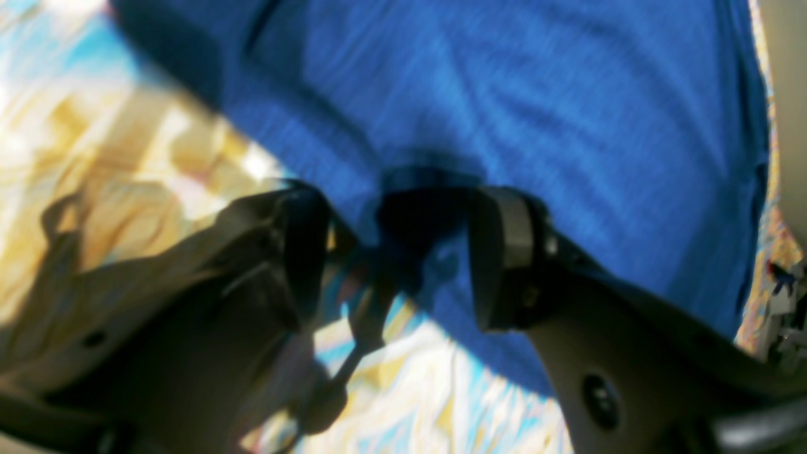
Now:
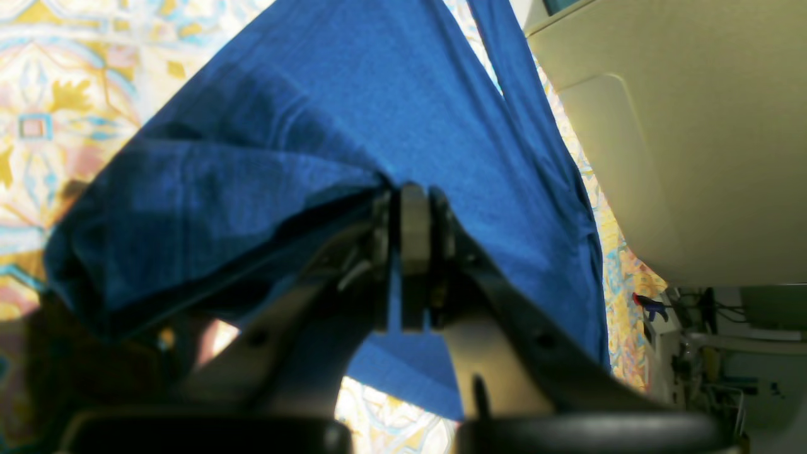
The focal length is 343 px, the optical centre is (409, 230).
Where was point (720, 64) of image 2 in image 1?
out of view
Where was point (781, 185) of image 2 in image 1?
out of view
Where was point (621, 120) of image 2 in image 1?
out of view
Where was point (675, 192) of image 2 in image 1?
out of view
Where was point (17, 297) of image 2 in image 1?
out of view
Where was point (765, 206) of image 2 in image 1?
out of view
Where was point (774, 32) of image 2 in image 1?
out of view
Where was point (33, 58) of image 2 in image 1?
out of view
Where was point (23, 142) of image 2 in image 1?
out of view
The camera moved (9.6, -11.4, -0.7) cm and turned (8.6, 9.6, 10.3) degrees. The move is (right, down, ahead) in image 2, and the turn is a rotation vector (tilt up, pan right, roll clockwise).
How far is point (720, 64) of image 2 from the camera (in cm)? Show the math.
In image 1: out of view, so can't triangulate
Estimated depth ≈ 45.0 cm
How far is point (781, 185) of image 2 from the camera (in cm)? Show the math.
In image 1: out of view, so can't triangulate
Estimated depth ≈ 54.9 cm
